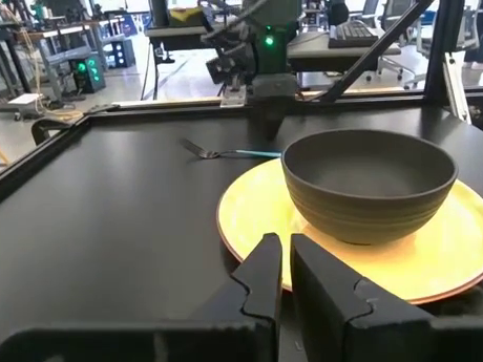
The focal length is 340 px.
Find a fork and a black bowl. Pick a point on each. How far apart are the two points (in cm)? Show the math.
Fork: pixel (203, 153), depth ≈ 53.5 cm
Black bowl: pixel (371, 177), depth ≈ 37.2 cm
Offset across the image ≈ 21.4 cm
Depth offset = 53.5 − 37.2 = 16.3 cm
Distance = √(offset across the image² + depth offset²) = √(21.4² + 16.3²) = 26.9 cm
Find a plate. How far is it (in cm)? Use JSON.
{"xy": [426, 267], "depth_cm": 28.1}
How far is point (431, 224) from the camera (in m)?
0.330
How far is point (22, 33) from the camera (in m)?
3.480
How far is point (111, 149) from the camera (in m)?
0.581
